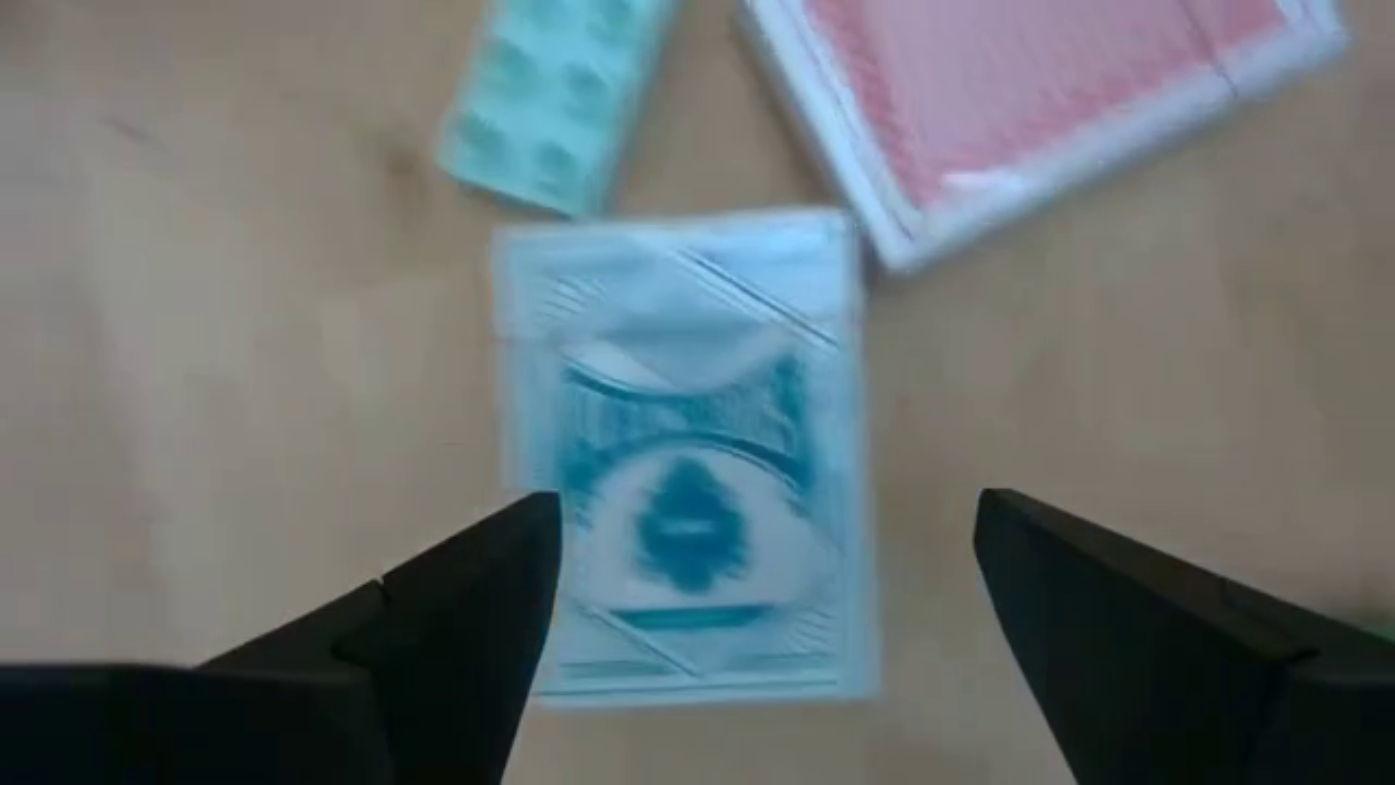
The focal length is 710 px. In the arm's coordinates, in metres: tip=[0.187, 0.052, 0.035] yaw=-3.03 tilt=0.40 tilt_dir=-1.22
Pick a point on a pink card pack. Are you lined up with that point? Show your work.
Pink card pack: pixel (975, 101)
Where the gripper would land: (769, 491)
Gap right in the image ≈ 0.038 m
Gap up in the image ≈ 0.073 m
Image right, in the arm's axes = (cos(yaw), sin(yaw)) = (cos(-3.03), sin(-3.03)) = (-0.994, -0.111)
Image up, in the arm's axes = (-sin(yaw), cos(yaw)) = (0.111, -0.994)
Move = gap right · image right + gap up · image up = 0.038 · (-0.994, -0.111) + 0.073 · (0.111, -0.994) = (-0.030, -0.077) m
Goal = tip + move = (0.187, 0.052) + (-0.030, -0.077) = (0.157, -0.025) m
Distance to move = √((-0.030)² + (-0.077)²) = 0.083 m
Lined up (within 0.02 m)? 0.083 ≥ 0.02, so no
